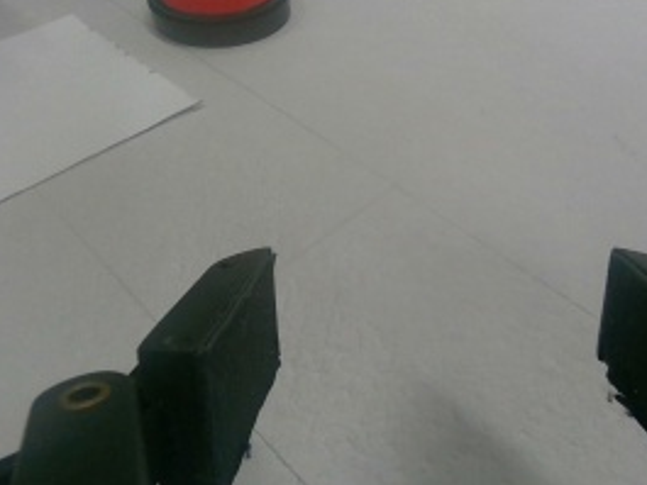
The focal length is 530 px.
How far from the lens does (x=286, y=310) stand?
16.0 cm

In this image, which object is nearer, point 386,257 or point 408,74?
point 386,257

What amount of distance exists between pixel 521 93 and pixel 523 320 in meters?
0.121

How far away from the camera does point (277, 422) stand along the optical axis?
137mm

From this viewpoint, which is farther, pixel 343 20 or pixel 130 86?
pixel 343 20

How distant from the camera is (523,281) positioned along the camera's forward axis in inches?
6.31

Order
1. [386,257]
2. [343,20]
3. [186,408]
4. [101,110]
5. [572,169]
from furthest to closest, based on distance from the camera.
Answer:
[343,20] → [101,110] → [572,169] → [386,257] → [186,408]

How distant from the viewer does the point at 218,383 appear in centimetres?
7.3

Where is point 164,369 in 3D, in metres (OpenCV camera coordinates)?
(-0.020, 0.016, 0.069)

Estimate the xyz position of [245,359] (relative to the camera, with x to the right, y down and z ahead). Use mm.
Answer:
(-12, 18, 83)

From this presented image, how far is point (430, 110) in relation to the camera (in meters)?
0.222

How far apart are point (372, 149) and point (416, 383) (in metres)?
0.100

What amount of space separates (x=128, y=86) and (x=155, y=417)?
0.203 meters

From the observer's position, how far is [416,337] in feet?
0.493

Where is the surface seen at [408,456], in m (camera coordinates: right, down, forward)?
(0.021, 0.053, 0.128)

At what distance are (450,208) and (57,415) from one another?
0.474ft

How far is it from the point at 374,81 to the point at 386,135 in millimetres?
39

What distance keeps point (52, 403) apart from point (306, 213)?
0.411ft

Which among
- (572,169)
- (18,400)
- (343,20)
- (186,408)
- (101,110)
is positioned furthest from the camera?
(343,20)

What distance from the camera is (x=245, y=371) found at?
0.083m

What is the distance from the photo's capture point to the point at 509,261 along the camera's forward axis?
0.545 feet

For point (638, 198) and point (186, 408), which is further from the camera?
point (638, 198)

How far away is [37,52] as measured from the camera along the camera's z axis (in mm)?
264
